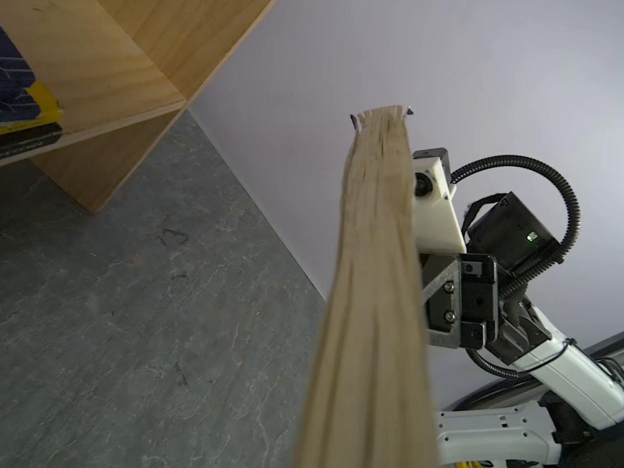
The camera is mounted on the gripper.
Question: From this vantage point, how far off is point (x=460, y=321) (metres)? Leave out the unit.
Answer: 0.238

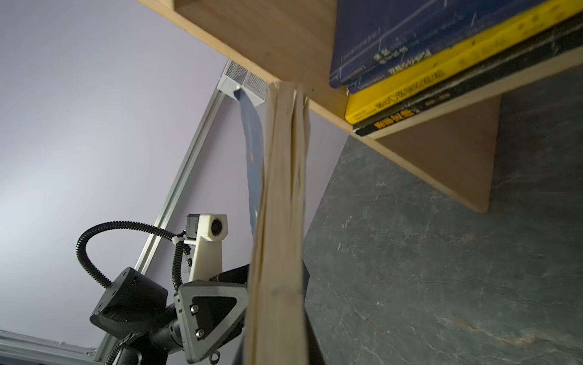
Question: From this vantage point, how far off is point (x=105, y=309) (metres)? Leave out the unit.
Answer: 0.266

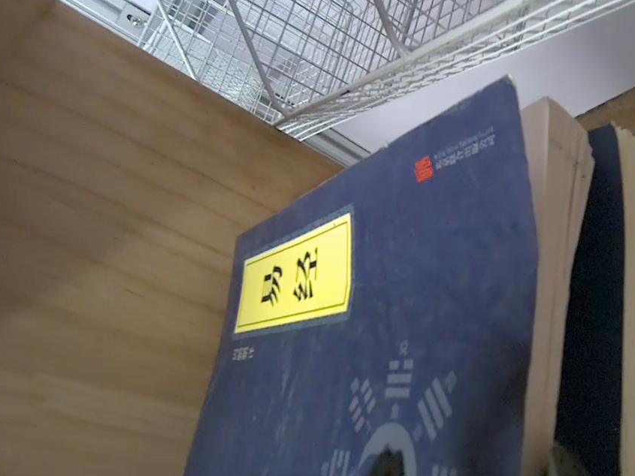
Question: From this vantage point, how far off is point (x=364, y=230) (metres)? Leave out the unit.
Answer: 0.152

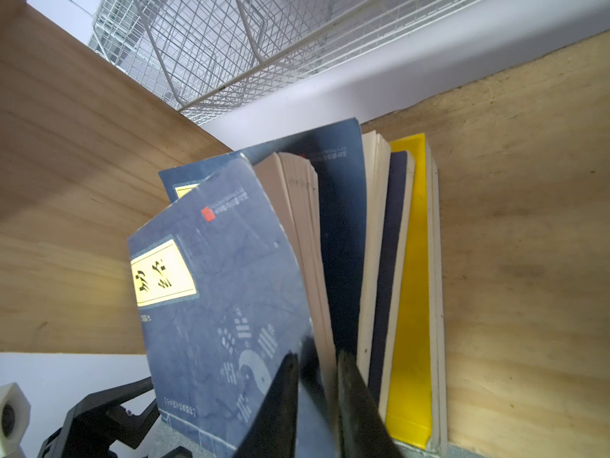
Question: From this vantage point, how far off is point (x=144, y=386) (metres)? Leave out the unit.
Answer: 0.250

